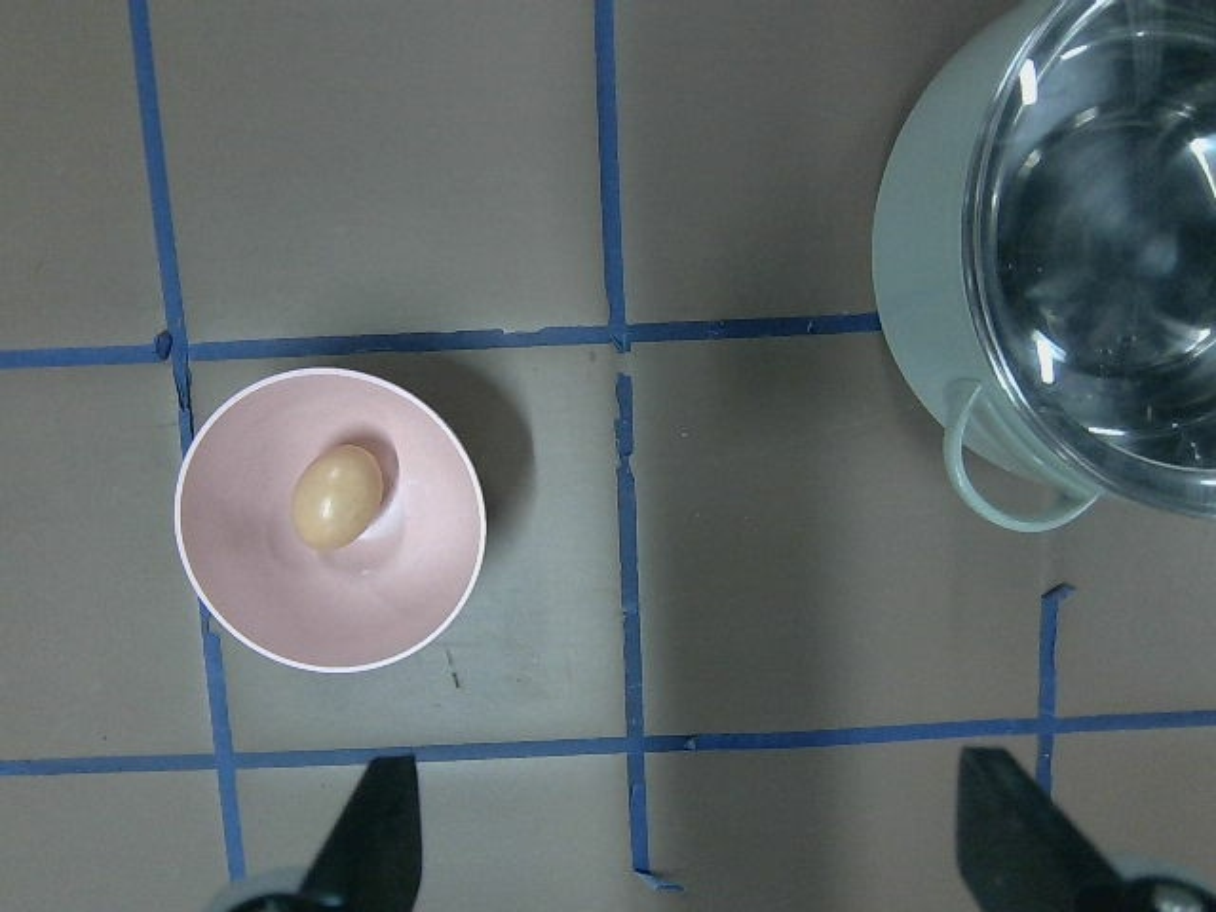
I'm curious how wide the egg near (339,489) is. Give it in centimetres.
5.3 centimetres wide.
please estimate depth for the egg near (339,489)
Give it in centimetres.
Close to 44.8 centimetres.
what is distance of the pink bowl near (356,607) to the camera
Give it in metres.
0.471 metres.
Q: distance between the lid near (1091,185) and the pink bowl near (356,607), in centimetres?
Somewhere around 42.7 centimetres.
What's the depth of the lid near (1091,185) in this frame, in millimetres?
Roughly 424 millimetres.
